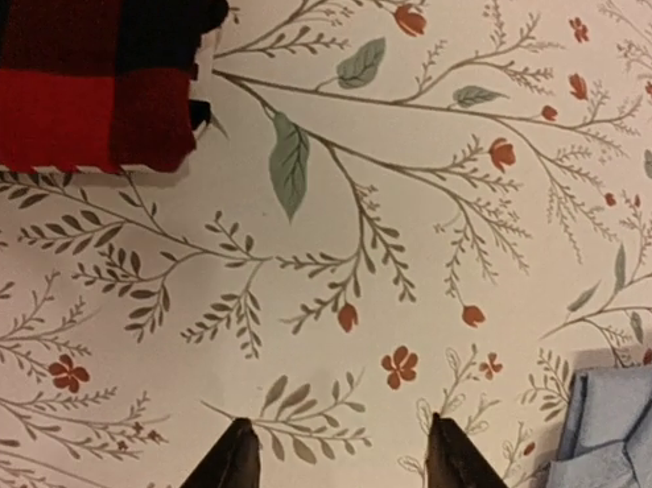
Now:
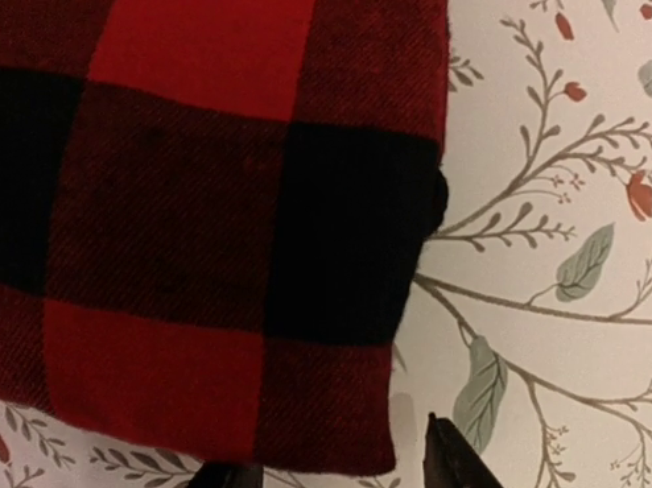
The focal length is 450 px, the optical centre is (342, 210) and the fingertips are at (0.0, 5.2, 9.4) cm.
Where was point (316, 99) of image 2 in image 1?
out of view
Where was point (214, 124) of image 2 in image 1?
out of view
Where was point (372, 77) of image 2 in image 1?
out of view
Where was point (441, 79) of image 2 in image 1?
out of view
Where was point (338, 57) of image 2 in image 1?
out of view
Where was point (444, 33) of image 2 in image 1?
out of view
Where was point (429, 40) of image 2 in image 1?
out of view
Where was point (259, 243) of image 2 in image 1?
[110, 31]
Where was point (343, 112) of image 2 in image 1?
out of view
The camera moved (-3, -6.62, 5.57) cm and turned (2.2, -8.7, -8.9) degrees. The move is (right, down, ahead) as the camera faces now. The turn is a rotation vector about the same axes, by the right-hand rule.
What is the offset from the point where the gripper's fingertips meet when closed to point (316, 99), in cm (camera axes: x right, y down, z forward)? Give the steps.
Match in image 1: out of view, so can't triangulate
Estimated depth ≈ 8.1 cm
Right of the camera = (x − centre x) × depth / focal length = (316 − 342) × 8.1 / 450 = -0.5 cm
Down from the camera = (y − centre y) × depth / focal length = (99 − 210) × 8.1 / 450 = -2.0 cm
From the fingertips = (right, down, depth) − fingertips = (-0.5, -2.0, 8.1) − (0.0, 5.2, 9.4) = (-0.5, -7.2, -1.3) cm
Between the fingers? no
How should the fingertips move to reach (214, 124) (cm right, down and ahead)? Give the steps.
Match in image 1: out of view, so can't triangulate
Estimated depth ≈ 7.5 cm
Right of the camera = (x − centre x) × depth / focal length = (214 − 342) × 7.5 / 450 = -2.1 cm
Down from the camera = (y − centre y) × depth / focal length = (124 − 210) × 7.5 / 450 = -1.4 cm
From the fingertips = (right, down, depth) − fingertips = (-2.1, -1.4, 7.5) − (0.0, 5.2, 9.4) = (-2.1, -6.6, -1.9) cm
Between the fingers? no
